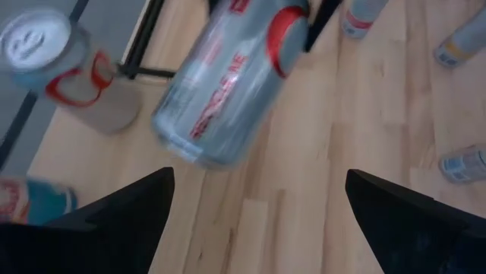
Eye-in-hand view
how far r the fingers from the paler can at (55, 62)
Round it.
Answer: 7 inches
I want to know the distance between the gripper fingertips and the small blue can at (36, 201). Round it.
Answer: 8 inches
